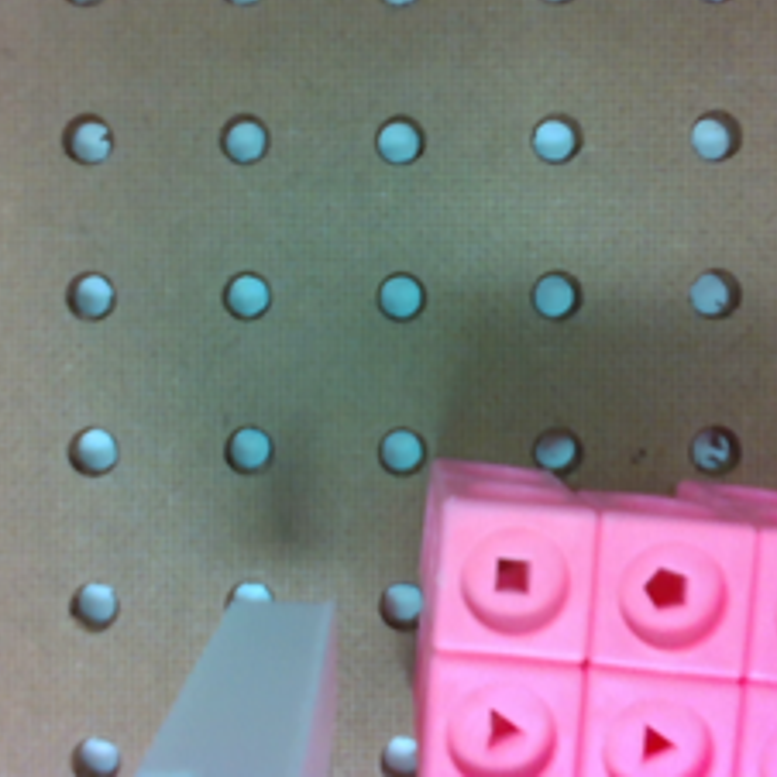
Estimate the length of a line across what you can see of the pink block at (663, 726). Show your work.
Real size: about 1.9 cm
Endpoints: (586, 721), (733, 732)
Apparent size = sqrt((733 - 586)^2 + (732 - 721)^2) = 147 px
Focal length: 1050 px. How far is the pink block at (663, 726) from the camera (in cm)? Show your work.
Distance from the camera = focal length * real size / apparent size = 1050 * 1.9 / 147 = 13.6 cm
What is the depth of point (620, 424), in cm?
17.1
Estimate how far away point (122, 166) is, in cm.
17.1
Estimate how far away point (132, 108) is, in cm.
17.0
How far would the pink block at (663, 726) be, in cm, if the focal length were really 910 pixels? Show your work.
Distance from the camera = focal length * real size / apparent size = 910 * 1.9 / 147 = 11.8 cm
